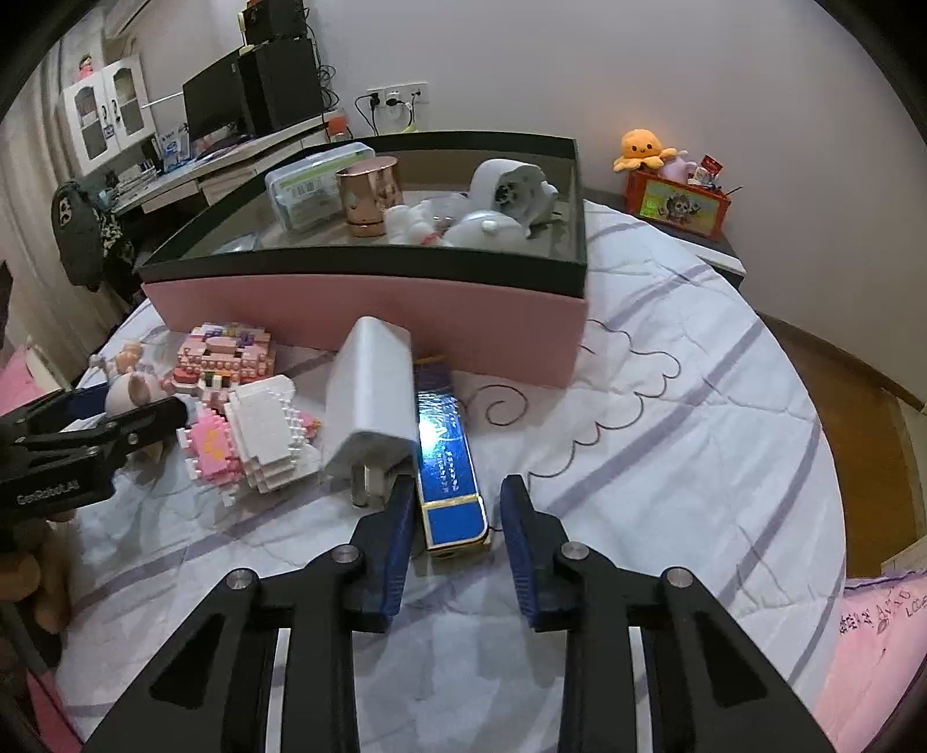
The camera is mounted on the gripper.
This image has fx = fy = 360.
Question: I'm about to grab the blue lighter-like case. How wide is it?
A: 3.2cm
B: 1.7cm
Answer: B

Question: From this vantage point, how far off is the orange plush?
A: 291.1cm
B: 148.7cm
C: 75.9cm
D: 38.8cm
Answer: C

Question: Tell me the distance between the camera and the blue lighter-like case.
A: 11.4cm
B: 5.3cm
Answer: A

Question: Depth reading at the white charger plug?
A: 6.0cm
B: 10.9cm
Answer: B

